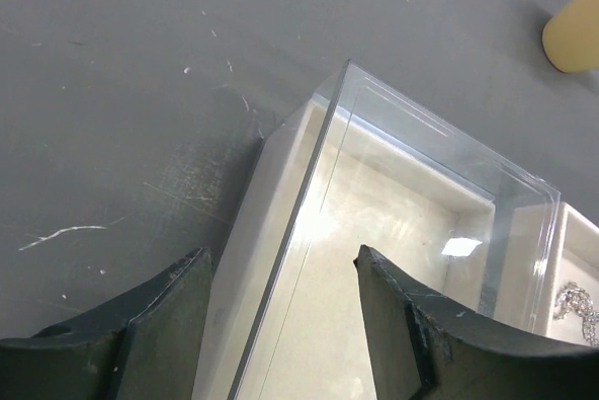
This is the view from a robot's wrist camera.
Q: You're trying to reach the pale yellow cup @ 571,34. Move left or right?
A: right
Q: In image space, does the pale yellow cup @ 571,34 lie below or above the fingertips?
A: above
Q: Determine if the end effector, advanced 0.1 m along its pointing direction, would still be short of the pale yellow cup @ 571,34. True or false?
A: true
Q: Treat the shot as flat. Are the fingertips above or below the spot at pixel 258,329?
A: above
